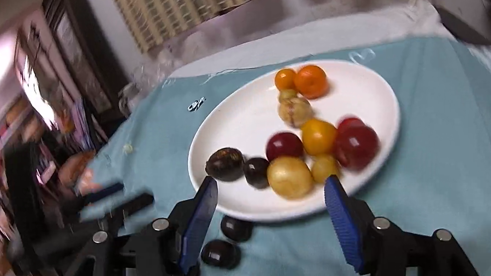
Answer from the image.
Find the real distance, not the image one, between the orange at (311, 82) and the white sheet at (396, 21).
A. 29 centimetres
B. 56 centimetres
A
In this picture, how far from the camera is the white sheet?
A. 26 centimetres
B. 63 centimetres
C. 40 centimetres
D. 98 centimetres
C
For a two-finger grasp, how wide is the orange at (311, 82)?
4 centimetres
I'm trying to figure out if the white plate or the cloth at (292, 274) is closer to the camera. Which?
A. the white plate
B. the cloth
B
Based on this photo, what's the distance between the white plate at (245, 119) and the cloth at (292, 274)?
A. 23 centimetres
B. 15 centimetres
A
